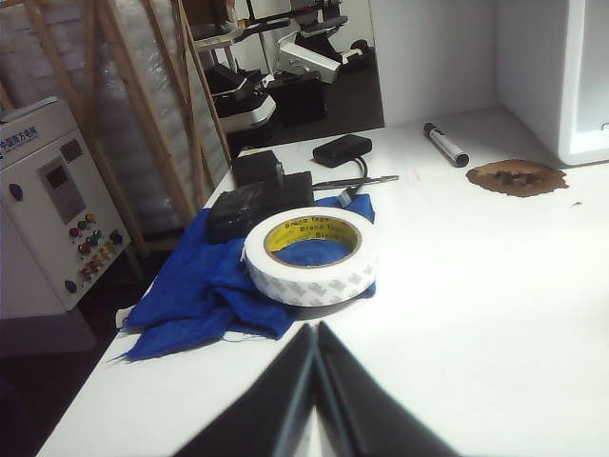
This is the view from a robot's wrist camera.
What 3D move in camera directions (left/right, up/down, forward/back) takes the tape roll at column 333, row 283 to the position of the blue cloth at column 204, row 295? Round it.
11 centimetres to the left; 2 centimetres down; 6 centimetres forward
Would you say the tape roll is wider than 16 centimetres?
No
